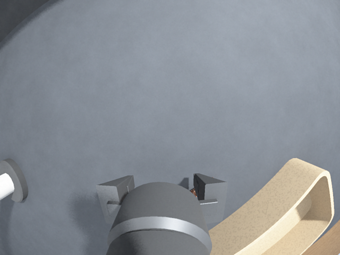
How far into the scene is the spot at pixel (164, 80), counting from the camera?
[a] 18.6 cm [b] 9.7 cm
a
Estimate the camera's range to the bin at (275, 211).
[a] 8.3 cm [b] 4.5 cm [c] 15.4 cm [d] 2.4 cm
c
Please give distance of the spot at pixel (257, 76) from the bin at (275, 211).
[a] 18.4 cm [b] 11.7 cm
a
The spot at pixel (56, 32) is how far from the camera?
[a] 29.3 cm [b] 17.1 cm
b
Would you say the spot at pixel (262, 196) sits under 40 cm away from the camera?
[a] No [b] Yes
b
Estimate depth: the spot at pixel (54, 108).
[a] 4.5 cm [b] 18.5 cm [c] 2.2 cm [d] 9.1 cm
b
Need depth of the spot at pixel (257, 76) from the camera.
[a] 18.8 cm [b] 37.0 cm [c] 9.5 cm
a
